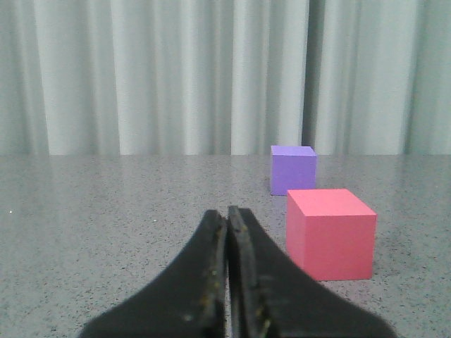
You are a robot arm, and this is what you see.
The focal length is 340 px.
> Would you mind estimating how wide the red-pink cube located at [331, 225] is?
About 0.08 metres.
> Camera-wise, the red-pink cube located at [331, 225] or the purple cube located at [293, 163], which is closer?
The red-pink cube.
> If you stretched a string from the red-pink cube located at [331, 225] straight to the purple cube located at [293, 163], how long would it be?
About 0.20 metres.
